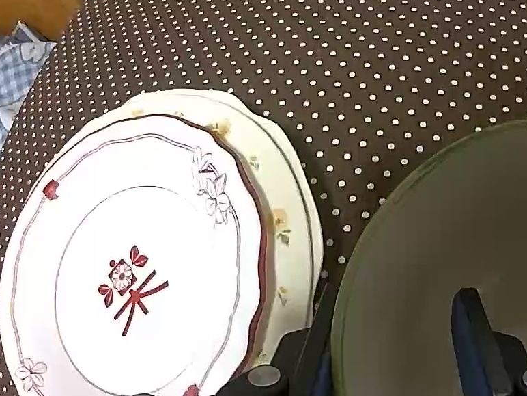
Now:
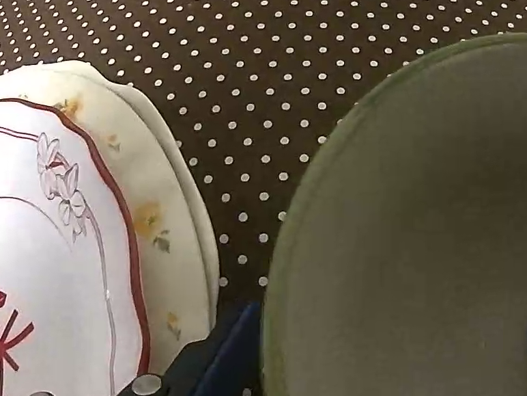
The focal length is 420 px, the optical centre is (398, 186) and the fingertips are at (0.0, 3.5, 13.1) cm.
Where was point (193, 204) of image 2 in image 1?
[310, 213]
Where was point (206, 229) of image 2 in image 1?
[317, 233]
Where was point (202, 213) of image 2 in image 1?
[315, 221]
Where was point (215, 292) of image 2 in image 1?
[316, 279]
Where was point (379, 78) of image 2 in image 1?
[464, 133]
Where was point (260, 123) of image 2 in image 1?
[369, 157]
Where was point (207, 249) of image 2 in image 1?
[315, 247]
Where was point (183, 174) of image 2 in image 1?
[305, 190]
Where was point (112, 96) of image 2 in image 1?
[254, 126]
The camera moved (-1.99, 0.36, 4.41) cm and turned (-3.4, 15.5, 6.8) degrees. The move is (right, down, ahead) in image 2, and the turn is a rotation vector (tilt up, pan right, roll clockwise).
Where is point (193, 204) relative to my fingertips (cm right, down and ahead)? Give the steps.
Match in image 1: (310, 213)
Lens distortion: too large to triangulate
Depth ~ 11.9 cm
Right of the camera ~ -6.3 cm
Down from the camera ~ 0.5 cm
From the fingertips = (right, down, depth) - fingertips = (-6.3, 0.5, 11.9) - (0.0, 3.5, 13.1) = (-6.3, -3.0, -1.2) cm
Between the fingers? no
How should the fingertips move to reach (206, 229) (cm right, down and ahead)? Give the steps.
Match in image 1: (317, 233)
Lens distortion: too large to triangulate
Depth ~ 11.7 cm
Right of the camera ~ -5.8 cm
Down from the camera ~ 1.3 cm
From the fingertips = (right, down, depth) - fingertips = (-5.8, 1.3, 11.7) - (0.0, 3.5, 13.1) = (-5.8, -2.2, -1.4) cm
Between the fingers? no
